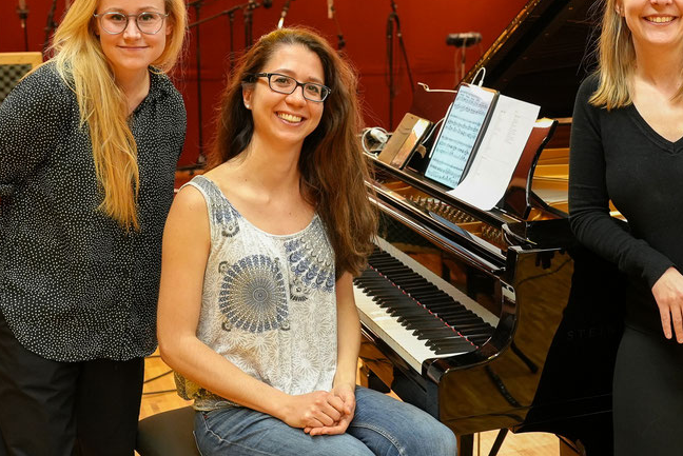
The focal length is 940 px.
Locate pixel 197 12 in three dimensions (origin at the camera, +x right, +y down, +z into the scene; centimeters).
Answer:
(-101, -152, 662)

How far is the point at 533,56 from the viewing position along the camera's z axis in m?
2.86

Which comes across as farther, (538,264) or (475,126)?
(475,126)

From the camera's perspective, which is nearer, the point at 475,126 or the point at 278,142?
the point at 278,142

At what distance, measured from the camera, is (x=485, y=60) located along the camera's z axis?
2.82m

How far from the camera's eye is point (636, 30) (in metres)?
1.81

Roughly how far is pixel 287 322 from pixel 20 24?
5954 millimetres

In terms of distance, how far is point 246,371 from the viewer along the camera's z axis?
1949 millimetres

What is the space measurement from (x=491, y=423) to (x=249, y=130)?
0.83m

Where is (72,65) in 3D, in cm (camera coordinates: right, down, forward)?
(-55, -34, 197)

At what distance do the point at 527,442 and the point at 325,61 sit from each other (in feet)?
6.59

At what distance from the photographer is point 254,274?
1.91m

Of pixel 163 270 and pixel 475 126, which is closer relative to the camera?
pixel 163 270

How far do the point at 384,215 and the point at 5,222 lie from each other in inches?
41.1

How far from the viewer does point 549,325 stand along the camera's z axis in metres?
2.03

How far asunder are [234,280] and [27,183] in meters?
0.48

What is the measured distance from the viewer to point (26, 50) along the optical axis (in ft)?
23.3

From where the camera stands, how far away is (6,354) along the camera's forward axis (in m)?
2.04

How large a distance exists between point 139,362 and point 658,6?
135 cm

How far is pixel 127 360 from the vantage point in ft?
6.85

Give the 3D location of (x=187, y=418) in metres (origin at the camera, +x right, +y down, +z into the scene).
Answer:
(-0.35, 0.44, 2.22)
